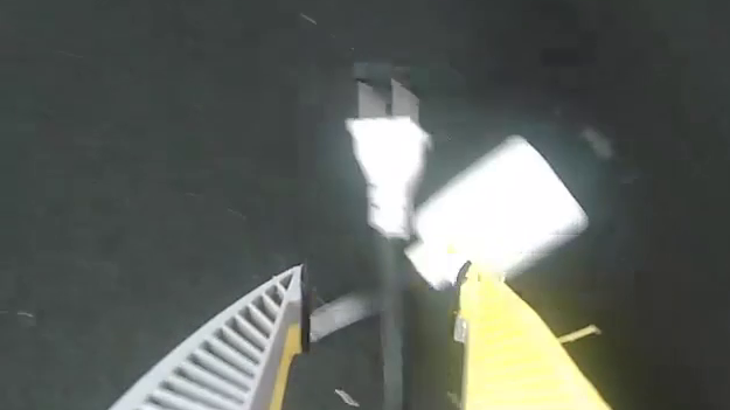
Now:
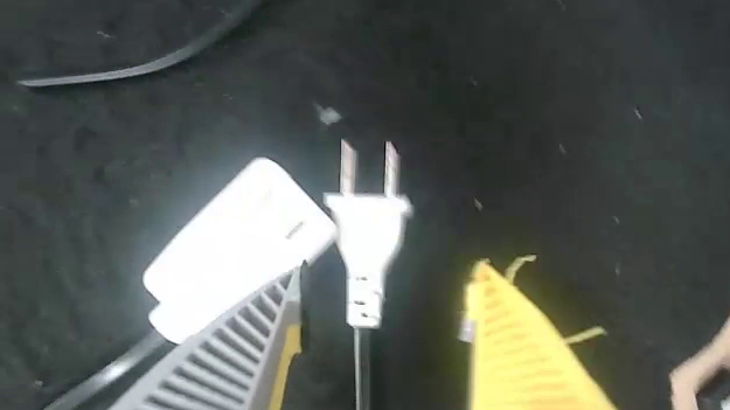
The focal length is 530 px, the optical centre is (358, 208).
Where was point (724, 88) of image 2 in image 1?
out of view
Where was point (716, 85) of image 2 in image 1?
out of view
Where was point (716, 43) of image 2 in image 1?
out of view
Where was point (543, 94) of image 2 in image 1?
out of view
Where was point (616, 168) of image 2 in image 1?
out of view
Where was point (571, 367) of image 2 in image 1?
on the gripper
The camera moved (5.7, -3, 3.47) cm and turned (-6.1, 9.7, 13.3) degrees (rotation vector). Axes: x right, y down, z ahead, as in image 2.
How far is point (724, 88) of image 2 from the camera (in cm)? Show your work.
In image 1: out of view, so can't triangulate
Estimated depth ≈ 18.5 cm
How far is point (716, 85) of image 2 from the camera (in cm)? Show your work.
In image 1: out of view, so can't triangulate
Estimated depth ≈ 18.5 cm
